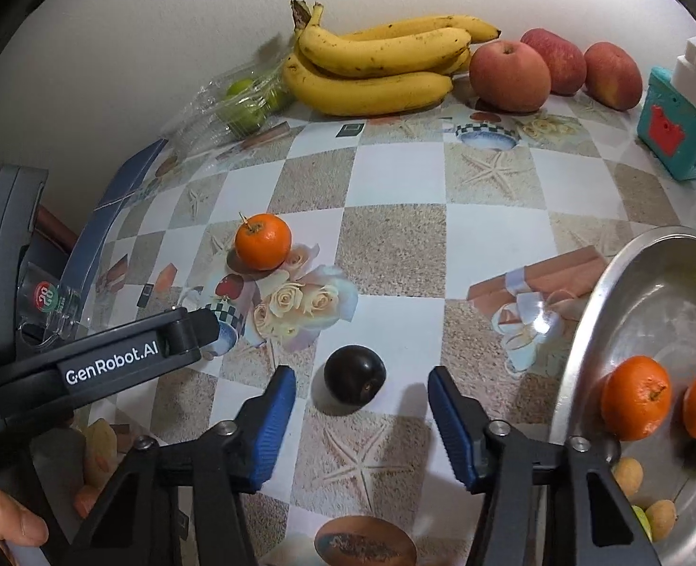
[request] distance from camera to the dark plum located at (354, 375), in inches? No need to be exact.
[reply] 5 in
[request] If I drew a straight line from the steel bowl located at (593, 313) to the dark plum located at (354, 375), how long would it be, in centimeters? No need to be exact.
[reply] 11 cm
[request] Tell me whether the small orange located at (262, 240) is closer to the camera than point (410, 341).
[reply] nope
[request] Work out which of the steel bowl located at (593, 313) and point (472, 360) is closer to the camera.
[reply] the steel bowl located at (593, 313)
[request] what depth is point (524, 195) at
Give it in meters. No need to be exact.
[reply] 0.15 m
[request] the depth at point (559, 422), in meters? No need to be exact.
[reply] 0.08 m
